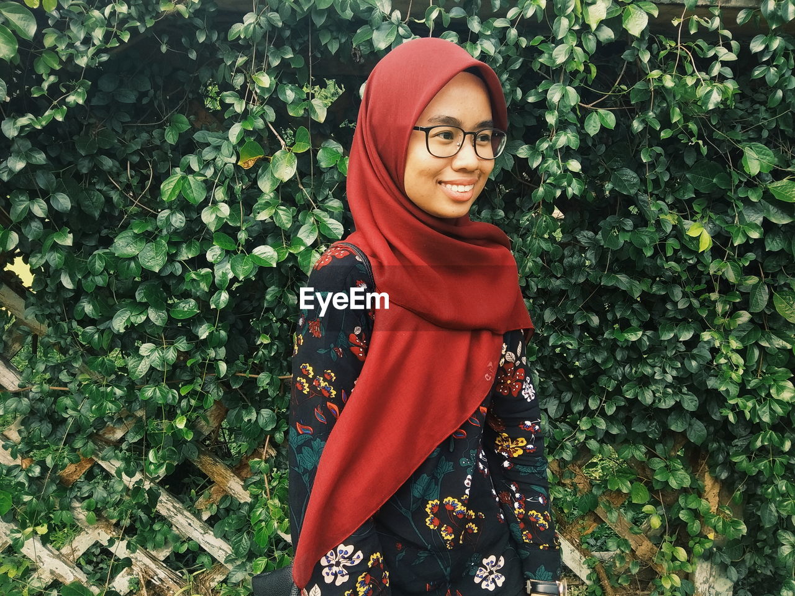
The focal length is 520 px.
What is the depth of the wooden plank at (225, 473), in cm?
183.8
